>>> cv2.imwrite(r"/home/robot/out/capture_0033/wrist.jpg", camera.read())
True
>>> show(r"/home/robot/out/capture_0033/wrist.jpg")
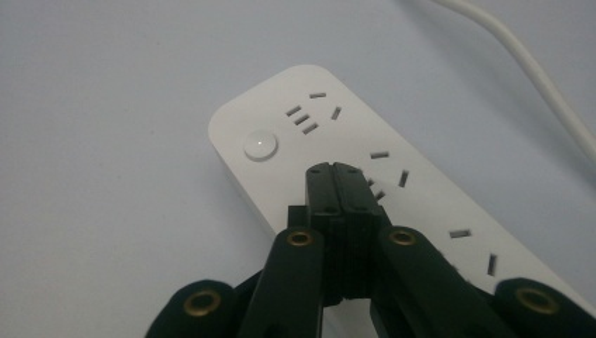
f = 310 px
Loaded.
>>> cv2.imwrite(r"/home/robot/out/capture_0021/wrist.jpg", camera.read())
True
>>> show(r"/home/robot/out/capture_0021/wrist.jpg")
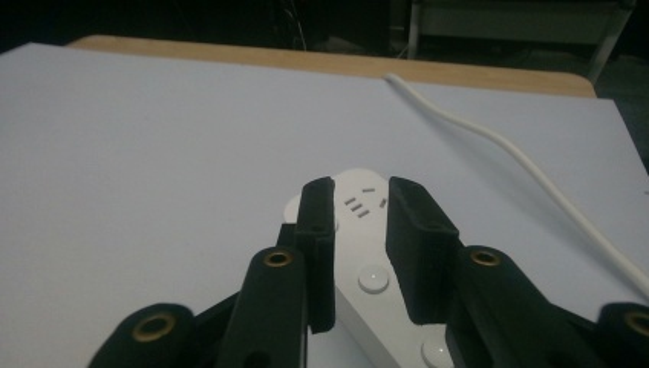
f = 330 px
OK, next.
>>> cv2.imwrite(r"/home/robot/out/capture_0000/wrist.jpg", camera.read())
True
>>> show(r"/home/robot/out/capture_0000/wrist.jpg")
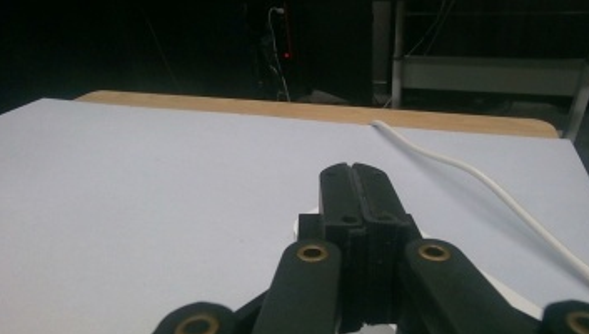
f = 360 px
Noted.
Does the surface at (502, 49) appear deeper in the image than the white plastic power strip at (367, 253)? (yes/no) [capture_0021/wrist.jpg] yes
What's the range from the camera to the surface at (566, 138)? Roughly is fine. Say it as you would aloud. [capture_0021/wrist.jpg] eleven inches
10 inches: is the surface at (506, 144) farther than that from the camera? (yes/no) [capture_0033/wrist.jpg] no
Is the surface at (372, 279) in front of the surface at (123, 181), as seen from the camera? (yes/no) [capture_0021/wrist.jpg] yes
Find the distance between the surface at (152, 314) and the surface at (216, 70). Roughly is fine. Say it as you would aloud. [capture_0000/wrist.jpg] sixty-three inches
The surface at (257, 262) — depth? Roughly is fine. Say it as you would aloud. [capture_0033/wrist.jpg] six inches
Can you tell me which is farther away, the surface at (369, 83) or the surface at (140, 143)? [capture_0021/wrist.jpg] the surface at (369, 83)
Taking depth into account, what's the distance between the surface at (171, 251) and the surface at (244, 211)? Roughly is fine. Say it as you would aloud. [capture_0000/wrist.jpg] three inches
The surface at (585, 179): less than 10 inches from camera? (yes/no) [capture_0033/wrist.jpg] yes
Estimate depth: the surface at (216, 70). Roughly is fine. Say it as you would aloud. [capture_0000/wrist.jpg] sixty-eight inches
